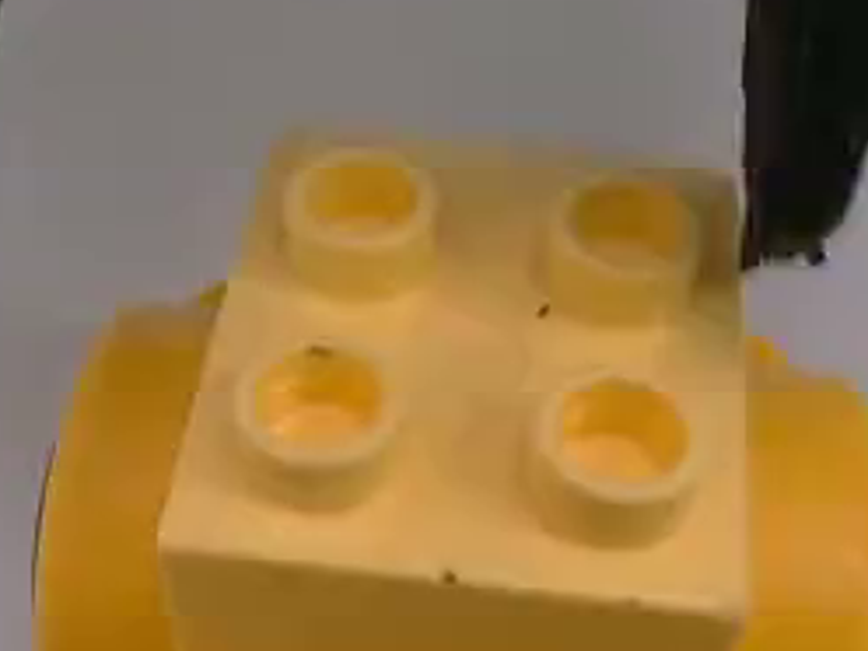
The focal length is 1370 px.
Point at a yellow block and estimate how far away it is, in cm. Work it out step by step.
Pixel: (453, 523)
Edge pixels: (194, 411), (743, 480)
Apparent size = √((743 − 194)² + (480 − 411)²) = 553 px
Physical size ≈ 3.2 cm
Distance from the camera = focal length × physical size ÷ apparent size = 1370 × 3.2 ÷ 553 = 7.9 cm
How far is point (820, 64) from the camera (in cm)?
6.9
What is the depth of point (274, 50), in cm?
16.1
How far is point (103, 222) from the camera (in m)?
0.146
